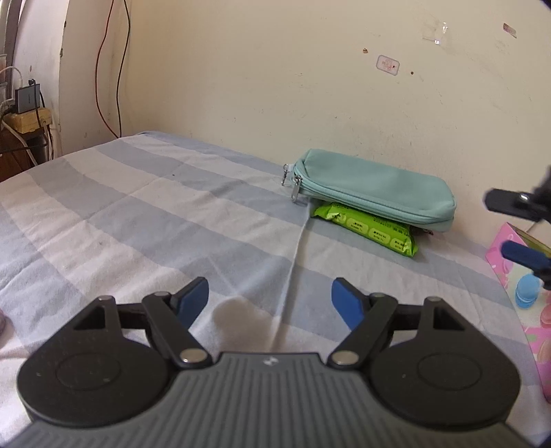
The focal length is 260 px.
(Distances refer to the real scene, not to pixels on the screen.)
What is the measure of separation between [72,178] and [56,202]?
0.195ft

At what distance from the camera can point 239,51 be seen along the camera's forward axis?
1.216ft

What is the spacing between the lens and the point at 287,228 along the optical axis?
0.266 m

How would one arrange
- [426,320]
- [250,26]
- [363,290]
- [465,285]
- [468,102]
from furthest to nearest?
[250,26] > [468,102] > [465,285] > [363,290] > [426,320]

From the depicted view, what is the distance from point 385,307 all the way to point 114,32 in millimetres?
687

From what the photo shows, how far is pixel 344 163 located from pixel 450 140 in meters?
0.197

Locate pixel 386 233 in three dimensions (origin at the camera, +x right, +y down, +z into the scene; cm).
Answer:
(13.3, 1.3, 27.1)

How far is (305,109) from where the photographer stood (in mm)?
386

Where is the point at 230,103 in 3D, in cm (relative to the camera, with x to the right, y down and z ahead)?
(-6.9, -21.1, 42.2)

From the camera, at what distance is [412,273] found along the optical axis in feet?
0.794

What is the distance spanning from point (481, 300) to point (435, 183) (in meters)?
0.170

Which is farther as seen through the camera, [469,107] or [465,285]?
[469,107]

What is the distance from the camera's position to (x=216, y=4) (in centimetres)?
33.1

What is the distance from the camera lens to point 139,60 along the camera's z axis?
0.427 m

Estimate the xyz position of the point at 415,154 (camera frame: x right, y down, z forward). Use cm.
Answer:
(23.6, -10.8, 35.8)

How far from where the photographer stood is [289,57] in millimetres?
353

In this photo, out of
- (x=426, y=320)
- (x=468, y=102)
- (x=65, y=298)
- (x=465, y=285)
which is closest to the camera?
(x=426, y=320)

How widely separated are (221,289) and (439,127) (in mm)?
389

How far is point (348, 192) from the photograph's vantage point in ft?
0.934

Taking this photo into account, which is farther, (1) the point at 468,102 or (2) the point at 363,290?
(1) the point at 468,102

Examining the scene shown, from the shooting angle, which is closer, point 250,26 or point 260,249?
point 260,249

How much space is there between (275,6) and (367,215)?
0.361 meters

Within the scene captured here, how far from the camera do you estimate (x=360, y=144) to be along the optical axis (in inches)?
15.12
